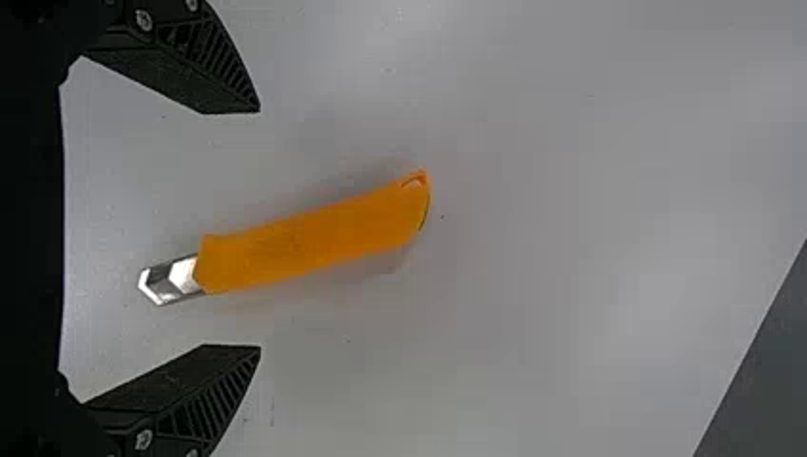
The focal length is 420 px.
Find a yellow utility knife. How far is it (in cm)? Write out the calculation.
Pixel: (368, 223)
Edges: (142, 290), (428, 203)
Apparent span = √((428 − 142)² + (290 − 203)²) = 299 px
Physical span ≈ 14.8 cm
Distance = focal length × physical span ÷ apparent span = 420 × 14.8 ÷ 299 = 20.8 cm
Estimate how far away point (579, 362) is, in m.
0.26
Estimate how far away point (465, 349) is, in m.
0.24
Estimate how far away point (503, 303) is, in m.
0.25
